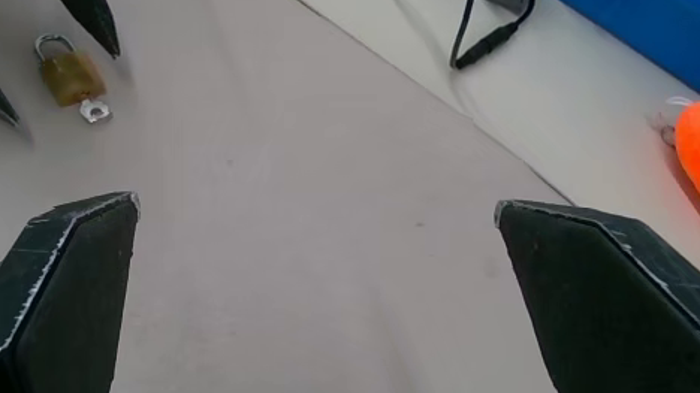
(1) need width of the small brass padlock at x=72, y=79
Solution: 24 mm
